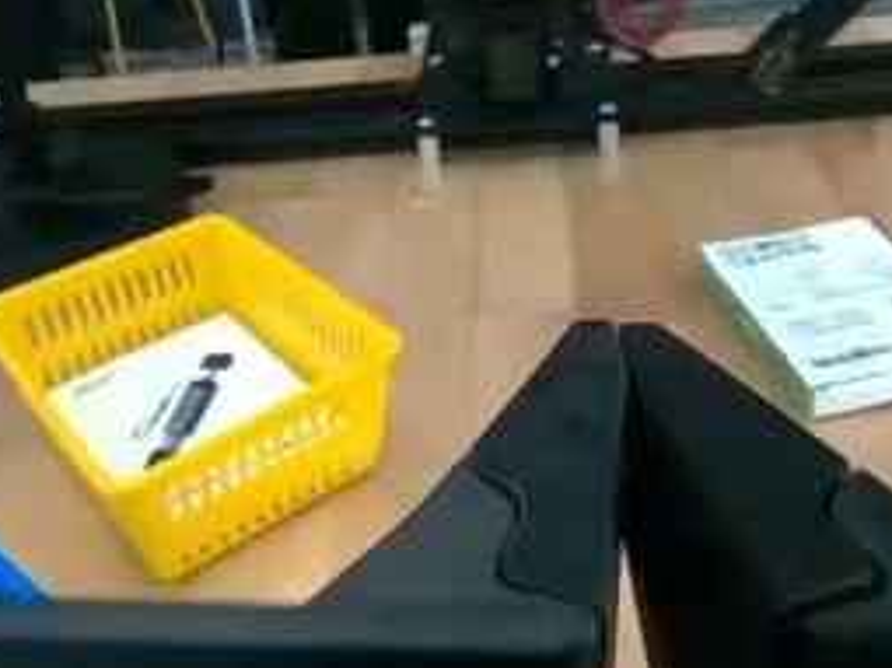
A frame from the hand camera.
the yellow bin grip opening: 0.12 m
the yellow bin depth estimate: 0.50 m
